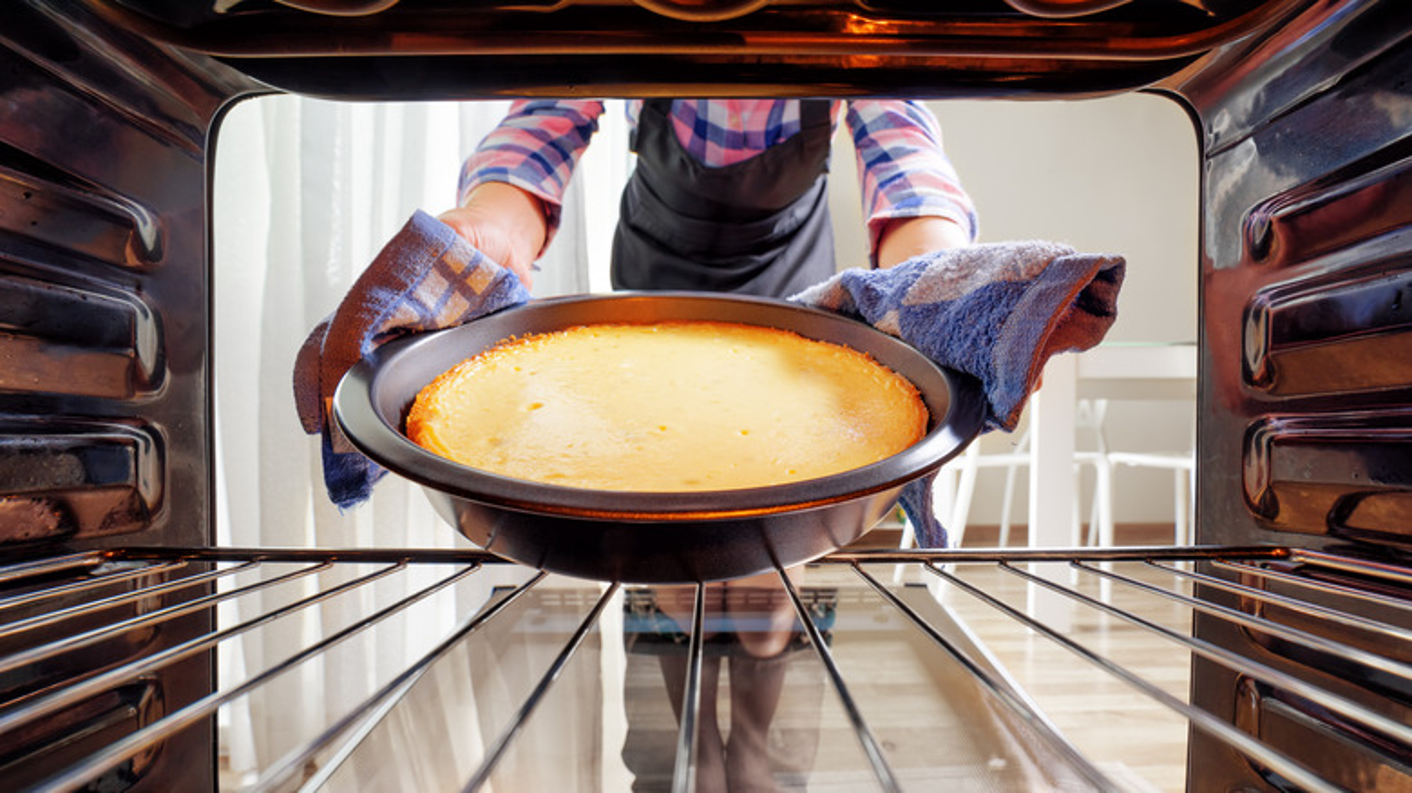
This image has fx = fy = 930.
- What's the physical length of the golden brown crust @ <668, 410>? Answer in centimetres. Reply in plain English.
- Maybe 26 centimetres.
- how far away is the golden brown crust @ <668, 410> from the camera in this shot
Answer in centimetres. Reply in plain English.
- 47 centimetres or so.
